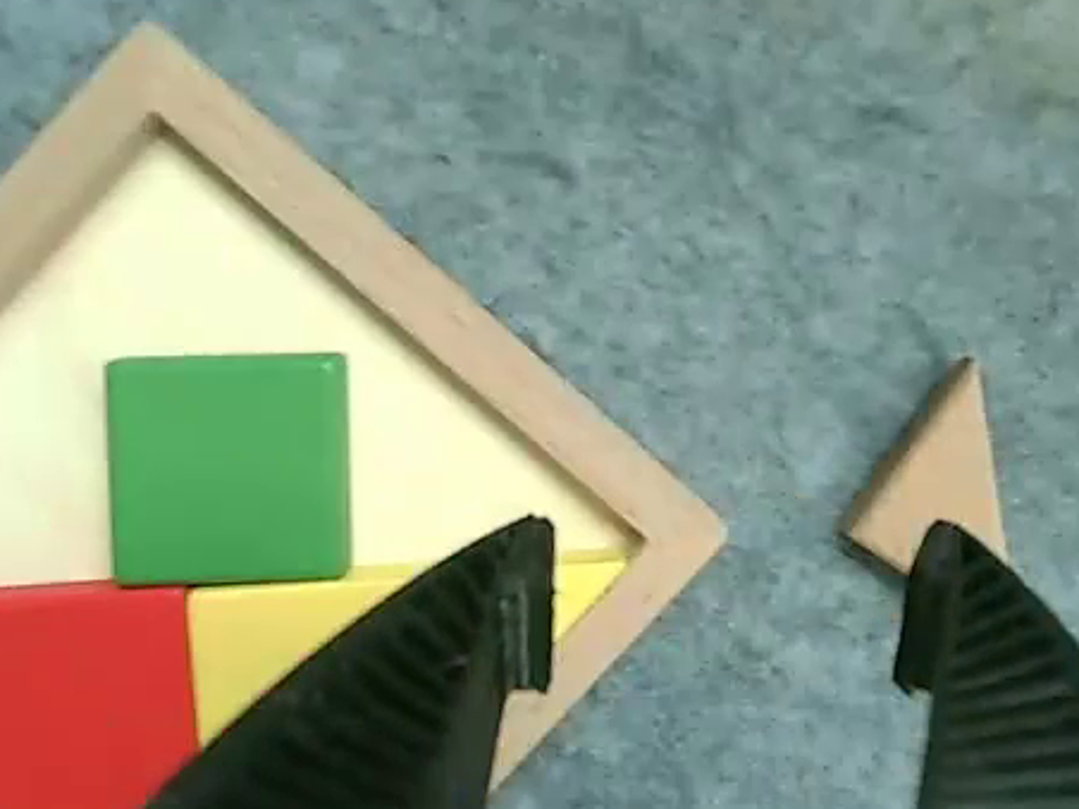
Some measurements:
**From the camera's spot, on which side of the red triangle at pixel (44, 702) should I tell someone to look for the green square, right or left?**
right

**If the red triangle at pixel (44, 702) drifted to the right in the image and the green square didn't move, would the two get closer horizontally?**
yes

